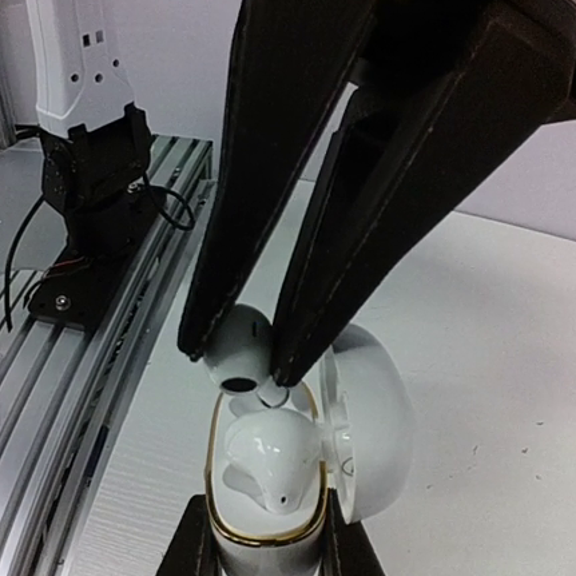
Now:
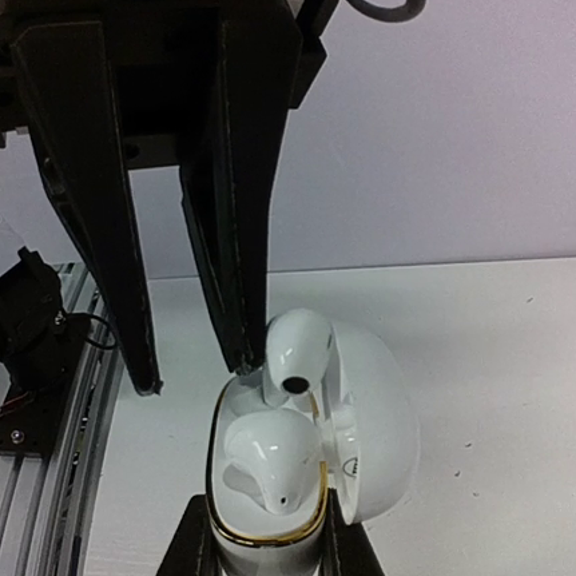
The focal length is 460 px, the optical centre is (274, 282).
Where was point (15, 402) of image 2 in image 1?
[67, 266]
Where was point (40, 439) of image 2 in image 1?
[88, 310]
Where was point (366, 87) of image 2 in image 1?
hidden
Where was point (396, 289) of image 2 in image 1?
[491, 244]
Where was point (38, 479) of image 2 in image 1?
[76, 352]
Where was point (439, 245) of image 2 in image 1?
[541, 212]
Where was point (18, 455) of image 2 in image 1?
[58, 323]
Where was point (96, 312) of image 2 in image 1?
[175, 188]
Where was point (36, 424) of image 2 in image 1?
[87, 293]
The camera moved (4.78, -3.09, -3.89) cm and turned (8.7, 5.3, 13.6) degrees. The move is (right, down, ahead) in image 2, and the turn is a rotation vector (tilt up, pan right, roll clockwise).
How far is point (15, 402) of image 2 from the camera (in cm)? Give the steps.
Same point in image 1: (67, 266)
Lens distortion: too large to triangulate
Estimated depth ≈ 41.0 cm
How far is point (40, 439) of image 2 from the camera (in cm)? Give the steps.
Same point in image 1: (88, 310)
Lens distortion: too large to triangulate
Estimated depth ≈ 38.3 cm
